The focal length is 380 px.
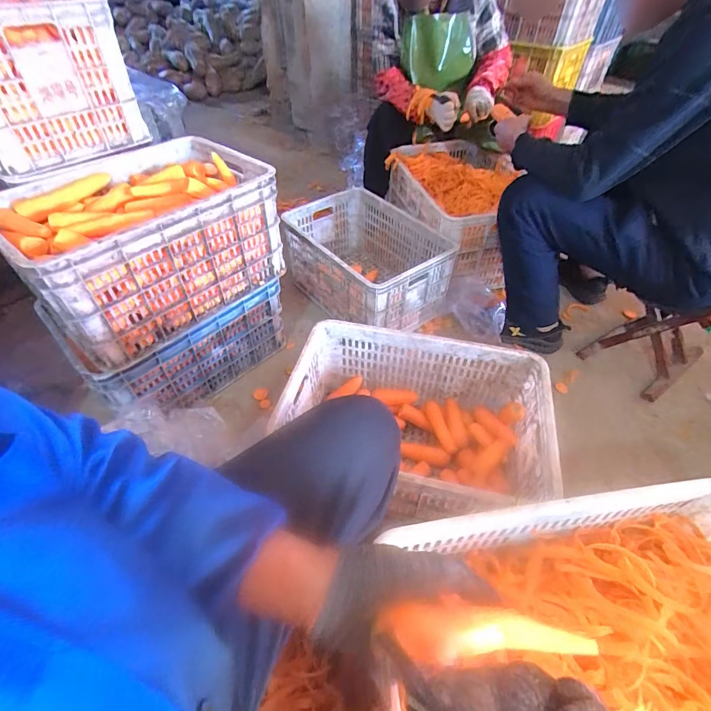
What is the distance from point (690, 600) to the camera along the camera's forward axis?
1.858ft

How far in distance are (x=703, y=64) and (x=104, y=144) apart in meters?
1.233

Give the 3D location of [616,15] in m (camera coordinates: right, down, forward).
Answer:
(1.158, -1.507, 1.684)

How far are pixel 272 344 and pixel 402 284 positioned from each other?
17.37 inches

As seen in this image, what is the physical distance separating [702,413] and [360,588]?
1.286 m

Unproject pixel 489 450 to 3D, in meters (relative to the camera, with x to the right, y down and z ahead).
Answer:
(0.324, 0.229, 0.918)

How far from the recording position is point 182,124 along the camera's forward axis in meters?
2.206

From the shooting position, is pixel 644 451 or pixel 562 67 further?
pixel 562 67

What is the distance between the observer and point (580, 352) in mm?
1255

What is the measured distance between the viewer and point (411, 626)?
29.8 centimetres

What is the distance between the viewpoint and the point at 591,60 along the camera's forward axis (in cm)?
185.7

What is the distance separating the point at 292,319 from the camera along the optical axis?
51.01 inches

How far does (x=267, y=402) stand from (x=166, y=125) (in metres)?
1.855

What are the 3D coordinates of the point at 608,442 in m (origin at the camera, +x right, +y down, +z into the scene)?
(0.704, 0.243, 1.056)

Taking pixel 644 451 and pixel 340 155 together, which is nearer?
pixel 644 451

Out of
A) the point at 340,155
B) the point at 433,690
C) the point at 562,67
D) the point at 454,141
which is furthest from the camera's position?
the point at 340,155

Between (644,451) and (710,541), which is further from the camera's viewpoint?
(644,451)

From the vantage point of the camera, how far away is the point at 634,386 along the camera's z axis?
1.175 meters

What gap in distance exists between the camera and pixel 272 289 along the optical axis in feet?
3.492

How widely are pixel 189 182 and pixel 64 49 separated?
36.8 centimetres

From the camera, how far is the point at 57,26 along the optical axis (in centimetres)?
80.4

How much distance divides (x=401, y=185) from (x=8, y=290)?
1.489 meters

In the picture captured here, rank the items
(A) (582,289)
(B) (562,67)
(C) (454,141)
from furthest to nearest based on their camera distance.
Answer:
(B) (562,67) > (C) (454,141) > (A) (582,289)
